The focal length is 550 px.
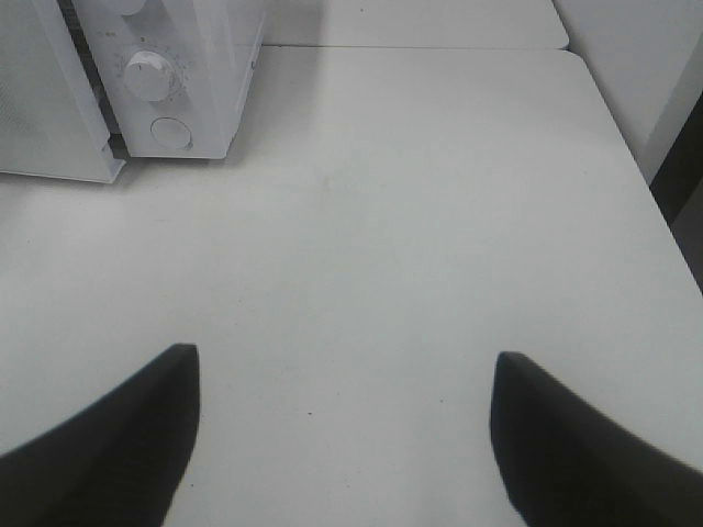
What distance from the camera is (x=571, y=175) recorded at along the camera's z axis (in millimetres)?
521

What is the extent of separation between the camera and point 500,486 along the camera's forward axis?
0.332 metres

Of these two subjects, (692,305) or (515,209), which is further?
(515,209)

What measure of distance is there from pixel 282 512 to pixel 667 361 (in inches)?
11.02

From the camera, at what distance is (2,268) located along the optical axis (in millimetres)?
458

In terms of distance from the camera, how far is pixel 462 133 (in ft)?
1.858

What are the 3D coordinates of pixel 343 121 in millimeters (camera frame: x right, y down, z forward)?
(-9, -130, 584)

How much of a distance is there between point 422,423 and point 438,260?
0.465ft

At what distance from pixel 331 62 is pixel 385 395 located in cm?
43.4

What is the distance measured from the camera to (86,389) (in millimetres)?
382

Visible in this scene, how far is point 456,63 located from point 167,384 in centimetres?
62.2

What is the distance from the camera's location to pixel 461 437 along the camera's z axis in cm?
35.4

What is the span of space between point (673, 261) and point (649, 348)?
0.306ft

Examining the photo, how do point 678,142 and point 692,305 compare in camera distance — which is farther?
point 678,142

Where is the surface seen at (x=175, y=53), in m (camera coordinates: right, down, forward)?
(-0.141, -0.153, 0.443)

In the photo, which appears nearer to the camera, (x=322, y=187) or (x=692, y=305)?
(x=692, y=305)

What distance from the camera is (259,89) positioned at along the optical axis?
0.625m

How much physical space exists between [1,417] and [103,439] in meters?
0.361

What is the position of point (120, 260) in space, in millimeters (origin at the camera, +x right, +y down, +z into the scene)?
(-193, 14, 460)

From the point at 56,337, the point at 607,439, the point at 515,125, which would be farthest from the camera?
the point at 515,125

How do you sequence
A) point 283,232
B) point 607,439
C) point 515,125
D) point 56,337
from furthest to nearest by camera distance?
1. point 515,125
2. point 283,232
3. point 56,337
4. point 607,439

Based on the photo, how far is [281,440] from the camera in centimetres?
35.5

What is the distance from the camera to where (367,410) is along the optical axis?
1.204ft
